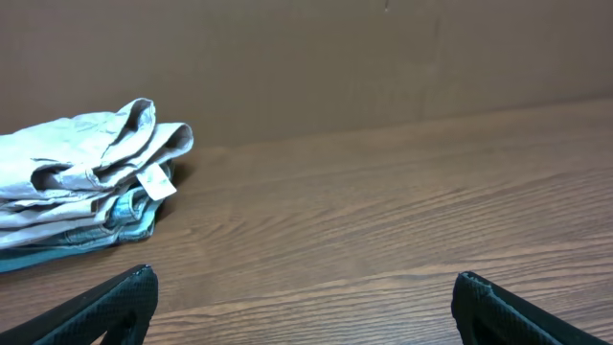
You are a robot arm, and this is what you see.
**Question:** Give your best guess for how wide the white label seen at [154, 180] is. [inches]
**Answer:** 1.3 inches

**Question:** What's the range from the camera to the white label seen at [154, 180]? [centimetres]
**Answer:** 40.3 centimetres

